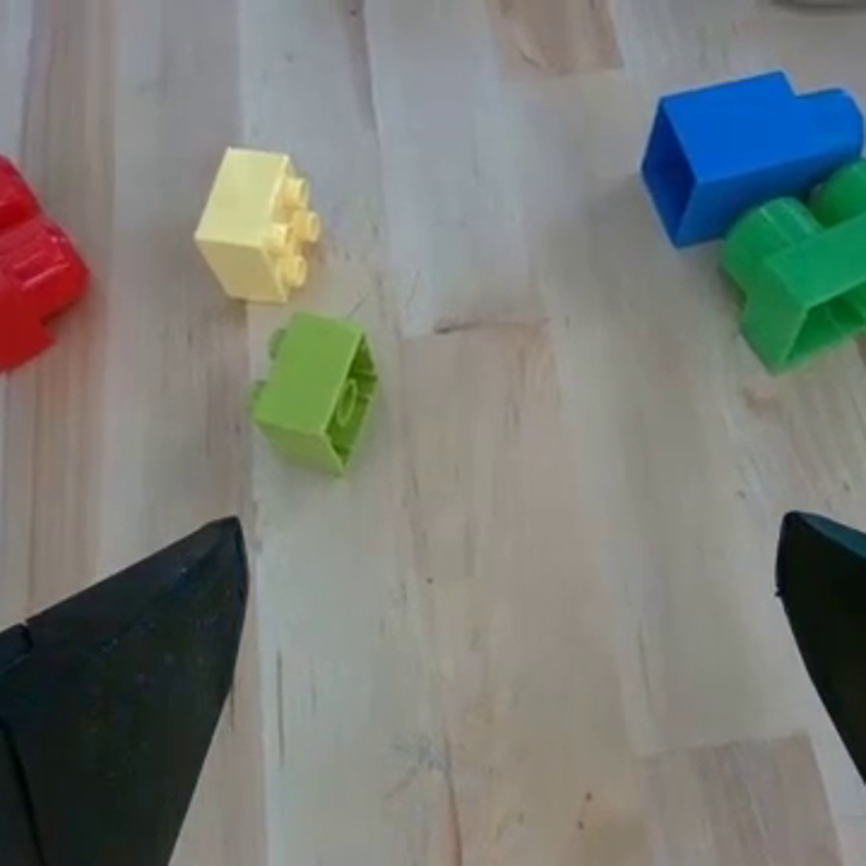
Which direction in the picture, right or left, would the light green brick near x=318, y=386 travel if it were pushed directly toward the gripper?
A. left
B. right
B
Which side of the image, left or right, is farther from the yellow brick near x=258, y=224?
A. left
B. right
B
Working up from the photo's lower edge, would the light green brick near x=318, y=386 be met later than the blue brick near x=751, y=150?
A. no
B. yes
A
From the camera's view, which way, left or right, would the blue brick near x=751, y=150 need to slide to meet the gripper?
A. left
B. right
A
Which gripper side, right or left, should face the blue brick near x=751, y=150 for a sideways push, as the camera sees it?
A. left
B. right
B
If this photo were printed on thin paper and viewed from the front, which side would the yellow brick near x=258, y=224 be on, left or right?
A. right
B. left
B
